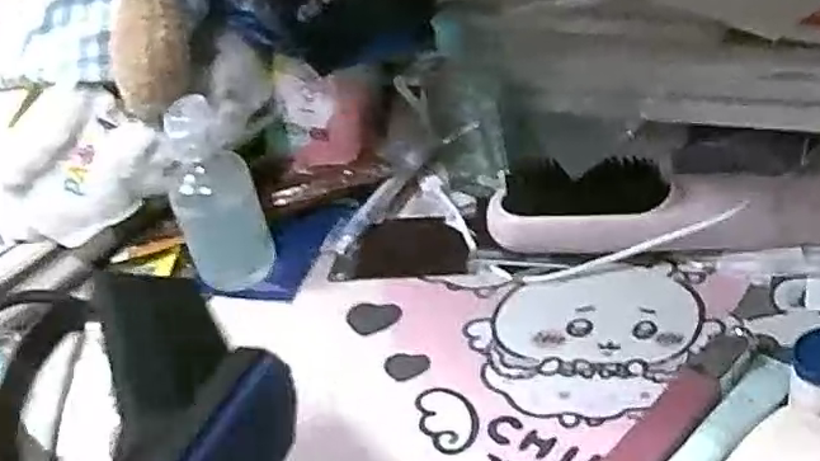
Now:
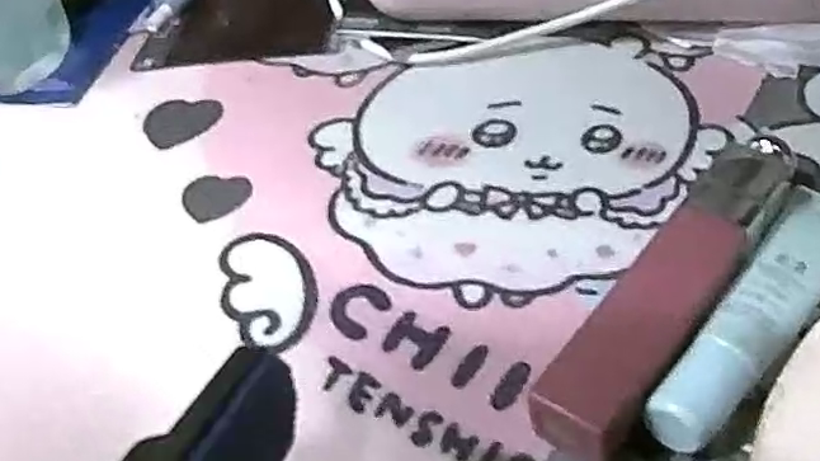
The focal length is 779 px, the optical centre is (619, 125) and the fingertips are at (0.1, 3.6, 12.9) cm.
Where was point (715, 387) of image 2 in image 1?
out of view
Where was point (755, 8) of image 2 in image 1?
[745, 239]
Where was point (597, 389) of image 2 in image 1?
out of view
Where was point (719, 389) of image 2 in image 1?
out of view
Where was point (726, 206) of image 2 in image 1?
[715, 368]
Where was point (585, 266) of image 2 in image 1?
[632, 403]
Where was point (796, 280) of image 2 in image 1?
[748, 407]
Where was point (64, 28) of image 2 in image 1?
[271, 247]
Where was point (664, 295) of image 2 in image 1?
[671, 417]
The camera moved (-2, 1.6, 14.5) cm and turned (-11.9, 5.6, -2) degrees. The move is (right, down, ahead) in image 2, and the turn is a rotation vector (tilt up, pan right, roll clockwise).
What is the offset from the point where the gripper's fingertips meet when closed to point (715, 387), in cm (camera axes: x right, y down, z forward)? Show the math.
In image 1: out of view, so can't triangulate
Depth by eye: about 14.2 cm
Right of the camera: about 1.8 cm
Down from the camera: about 5.0 cm
From the fingertips = (right, down, depth) - fingertips = (1.8, 5.0, 14.2) - (0.1, 3.6, 12.9) = (1.7, 1.4, 1.3) cm
Is that point where the fingertips would close? maybe
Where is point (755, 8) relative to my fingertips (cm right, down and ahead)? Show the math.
In image 1: (745, 239)
Lens distortion: small
Without the rotation = (745, 239) rotated by (11.9, -5.6, 2) degrees = (666, 79)
Shift in x = 666 - 755 = -89 px
Pixels from centre = 666 - 619 = 47 px
Depth = (focal length * move right - pixels from centre * move ahead) / shift = (779 * (-2) - 47 * 14.5) / (-89) = (-1558 - 681.5) / (-89) = -2239.5 / (-89) = 25.2 cm
Right of the camera: about 4.5 cm
Down from the camera: about -3.9 cm
From the fingertips = (right, down, depth) - fingertips = (4.5, -3.9, 25.2) - (0.1, 3.6, 12.9) = (4.4, -7.5, 12.3) cm
Is that point where the fingertips would close? no
